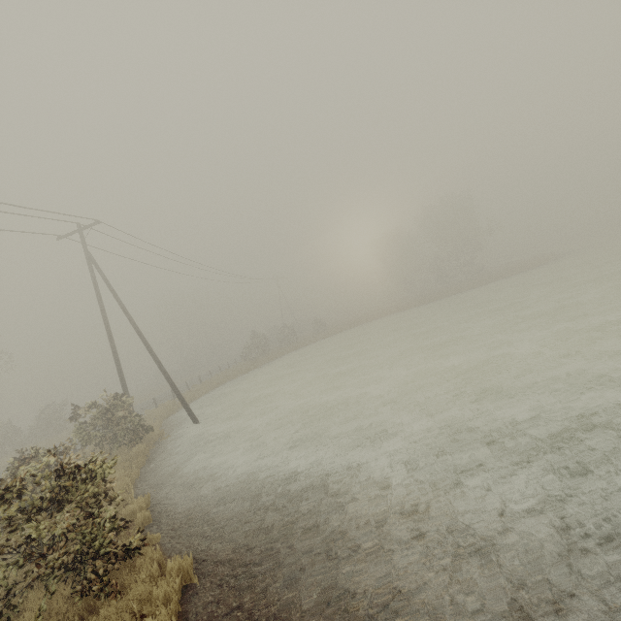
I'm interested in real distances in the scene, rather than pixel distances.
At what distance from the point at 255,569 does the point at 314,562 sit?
0.98 metres

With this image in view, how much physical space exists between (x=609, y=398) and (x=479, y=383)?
10.8ft

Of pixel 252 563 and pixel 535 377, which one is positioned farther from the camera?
pixel 535 377

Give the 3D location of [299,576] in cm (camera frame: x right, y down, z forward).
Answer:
(-16, 376, 438)

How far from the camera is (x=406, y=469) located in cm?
620

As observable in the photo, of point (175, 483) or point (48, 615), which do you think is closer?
point (48, 615)

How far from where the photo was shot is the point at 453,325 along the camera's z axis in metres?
20.6

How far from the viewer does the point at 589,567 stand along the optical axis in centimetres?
332

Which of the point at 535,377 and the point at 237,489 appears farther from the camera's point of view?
the point at 535,377

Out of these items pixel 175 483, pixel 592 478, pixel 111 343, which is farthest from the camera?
pixel 111 343

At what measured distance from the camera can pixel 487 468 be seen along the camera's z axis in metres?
5.45

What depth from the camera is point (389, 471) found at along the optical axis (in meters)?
6.30

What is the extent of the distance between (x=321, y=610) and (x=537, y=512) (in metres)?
3.10

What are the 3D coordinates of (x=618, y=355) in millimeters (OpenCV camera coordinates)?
(8325, 1219, 8391)

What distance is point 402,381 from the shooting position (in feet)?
40.5

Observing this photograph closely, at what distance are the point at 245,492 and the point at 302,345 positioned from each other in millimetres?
32770

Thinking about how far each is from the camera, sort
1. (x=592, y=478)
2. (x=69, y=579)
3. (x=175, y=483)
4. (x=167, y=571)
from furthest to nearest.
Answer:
(x=175, y=483) → (x=69, y=579) → (x=167, y=571) → (x=592, y=478)

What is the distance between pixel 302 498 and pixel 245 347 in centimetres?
3360

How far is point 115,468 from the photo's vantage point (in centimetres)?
1134

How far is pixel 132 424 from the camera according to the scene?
13.9m

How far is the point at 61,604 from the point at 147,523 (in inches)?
106

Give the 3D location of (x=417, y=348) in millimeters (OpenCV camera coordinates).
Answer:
(6011, 2149, 17406)
